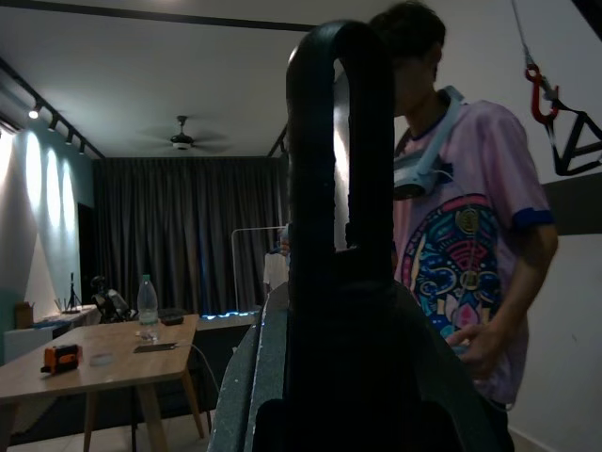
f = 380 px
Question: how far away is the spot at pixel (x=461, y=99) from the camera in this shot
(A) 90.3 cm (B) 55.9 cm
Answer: A

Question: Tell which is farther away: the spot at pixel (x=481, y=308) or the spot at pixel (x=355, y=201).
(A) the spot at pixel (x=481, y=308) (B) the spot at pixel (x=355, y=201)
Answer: A

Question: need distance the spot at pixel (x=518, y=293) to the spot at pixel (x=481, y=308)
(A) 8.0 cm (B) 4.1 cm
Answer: A

